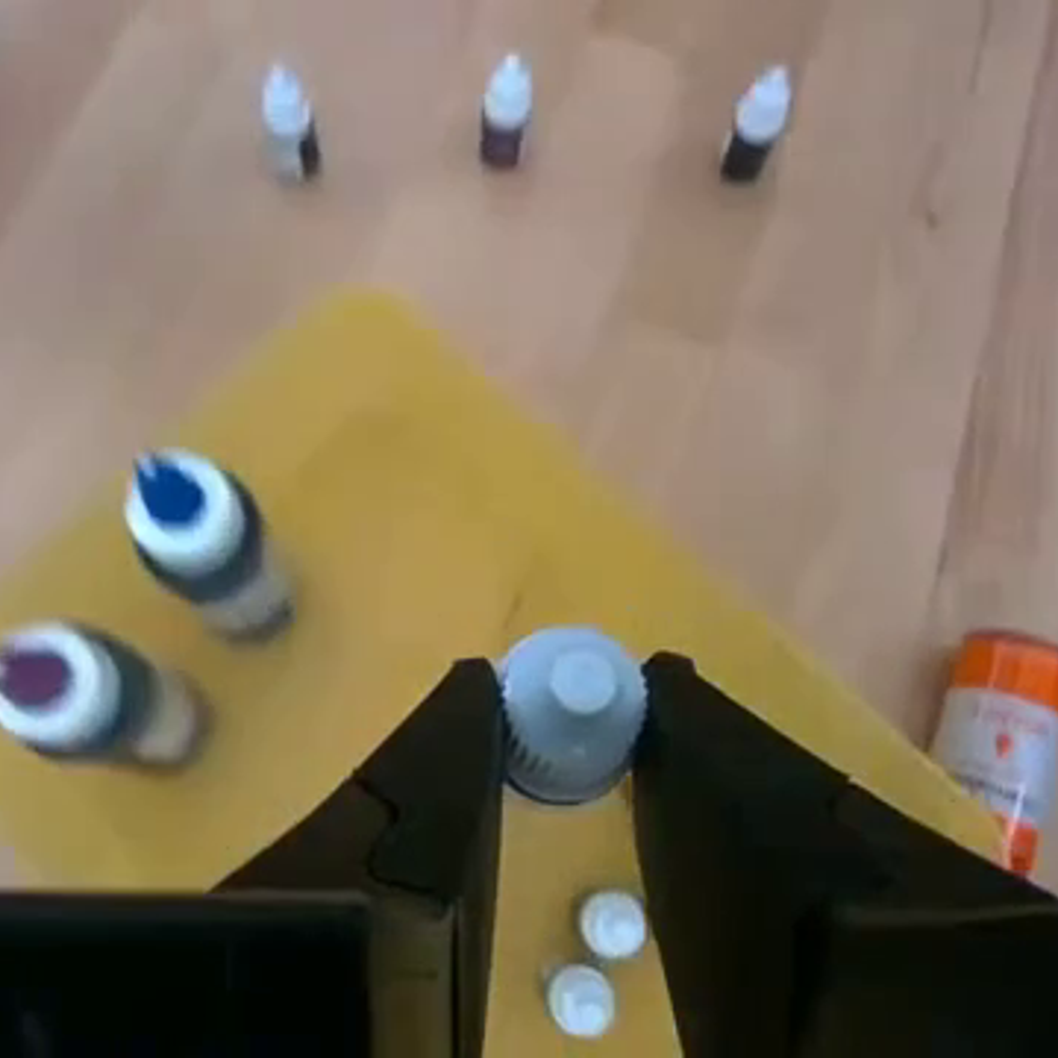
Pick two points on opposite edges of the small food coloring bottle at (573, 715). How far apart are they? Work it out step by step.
Actual span ~ 1.8 cm
Edge pixels: (573, 627), (573, 803)
Apparent span = 803 - 627 = 176 px
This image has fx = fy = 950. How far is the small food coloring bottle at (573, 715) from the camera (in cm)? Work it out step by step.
Depth = focal length * actual span / apparent span = 950 * 1.8 / 176 = 9.7 cm
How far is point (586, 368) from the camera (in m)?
0.362
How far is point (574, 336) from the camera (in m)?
0.366
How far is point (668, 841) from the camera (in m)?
0.070
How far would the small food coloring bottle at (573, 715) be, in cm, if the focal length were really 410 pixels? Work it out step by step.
Depth = focal length * actual span / apparent span = 410 * 1.8 / 176 = 4.2 cm
